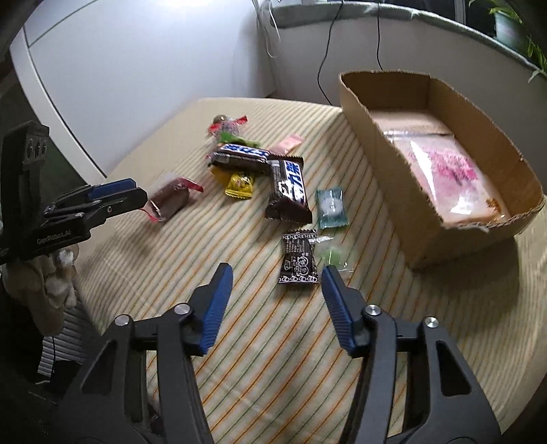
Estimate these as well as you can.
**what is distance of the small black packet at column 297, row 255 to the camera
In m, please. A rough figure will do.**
About 0.15 m from the camera.

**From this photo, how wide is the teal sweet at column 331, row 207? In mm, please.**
23 mm wide.

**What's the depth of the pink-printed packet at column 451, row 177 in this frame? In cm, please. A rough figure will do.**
The pink-printed packet at column 451, row 177 sits about 12 cm away.

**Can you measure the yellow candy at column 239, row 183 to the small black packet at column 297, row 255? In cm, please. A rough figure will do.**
Best guess: 10 cm.

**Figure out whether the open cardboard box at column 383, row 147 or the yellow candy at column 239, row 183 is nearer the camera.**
The open cardboard box, I think.

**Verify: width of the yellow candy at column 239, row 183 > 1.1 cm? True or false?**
true

